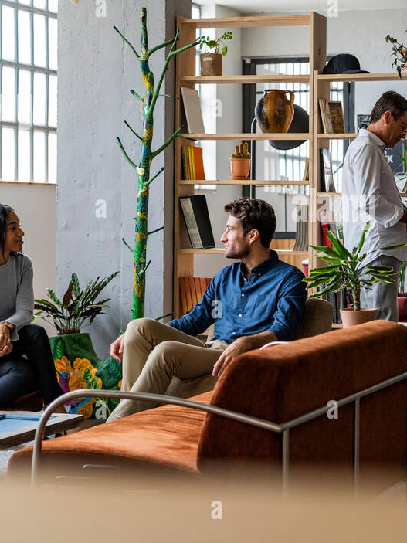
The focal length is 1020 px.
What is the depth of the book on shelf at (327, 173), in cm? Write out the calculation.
Endpoints: (327, 149), (328, 192)
True span ≈ 24.8 cm
Span in the image = sqrt((328 - 327)^2 + (192 - 149)^2) = 43 px
Distance = focal length * true span / span in the image = 1020 * 24.8 / 43 = 588.3 cm
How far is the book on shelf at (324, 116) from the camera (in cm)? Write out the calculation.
Endpoints: (322, 99), (328, 133)
True span ≈ 19.7 cm
Span in the image = sqrt((328 - 322)^2 + (133 - 99)^2) = 35 px
Distance = focal length * true span / span in the image = 1020 * 19.7 / 35 = 574.1 cm
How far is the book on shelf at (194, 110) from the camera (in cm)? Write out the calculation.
Endpoints: (188, 87), (196, 133)
True span ≈ 26.8 cm
Span in the image = sqrt((196 - 188)^2 + (133 - 87)^2) = 47 px
Distance = focal length * true span / span in the image = 1020 * 26.8 / 47 = 581.6 cm
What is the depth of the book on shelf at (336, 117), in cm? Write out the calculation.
Endpoints: (334, 101), (339, 133)
True span ≈ 18.4 cm
Span in the image = sqrt((339 - 334)^2 + (133 - 101)^2) = 32 px
Distance = focal length * true span / span in the image = 1020 * 18.4 / 32 = 586.5 cm
